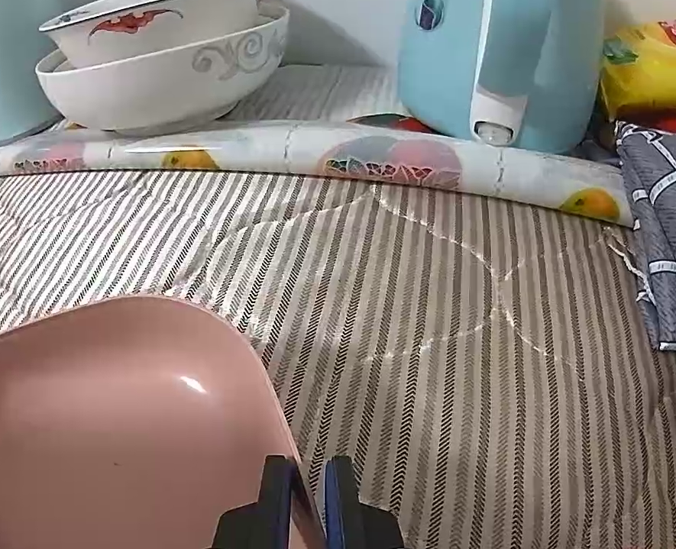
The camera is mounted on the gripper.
The Euclidean distance from the rolled fruit-print mat located at column 282, row 158 to pixel column 645, row 321 measures 22.4 centimetres.
The Euclidean distance from pixel column 614, row 59 to pixel column 58, row 389 measures 39.8 centimetres.
The Euclidean distance from pixel column 476, row 74 to pixel column 128, row 311 measures 22.6 centimetres.
